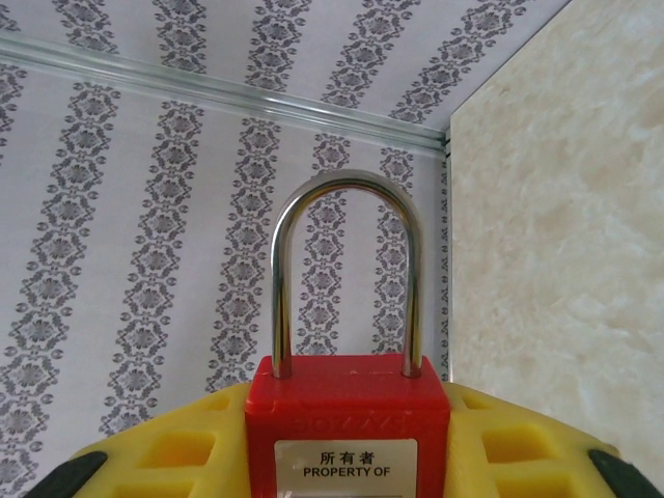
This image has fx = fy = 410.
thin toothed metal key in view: false
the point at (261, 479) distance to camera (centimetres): 7.8
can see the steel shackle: true
